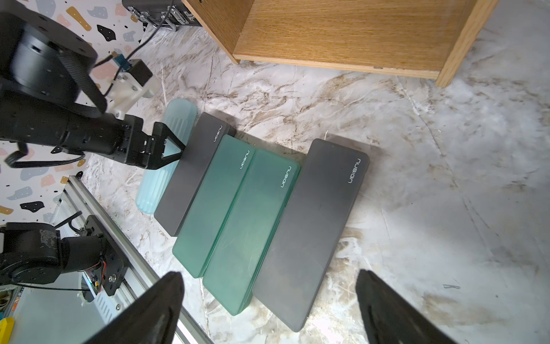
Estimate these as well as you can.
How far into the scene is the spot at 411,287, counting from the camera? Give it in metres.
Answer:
0.191
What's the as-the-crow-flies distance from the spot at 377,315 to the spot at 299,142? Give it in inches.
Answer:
8.6
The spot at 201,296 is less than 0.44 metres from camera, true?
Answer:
yes
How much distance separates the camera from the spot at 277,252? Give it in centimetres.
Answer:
22.9
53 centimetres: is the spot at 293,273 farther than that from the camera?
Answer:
no
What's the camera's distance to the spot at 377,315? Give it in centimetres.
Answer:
8.1
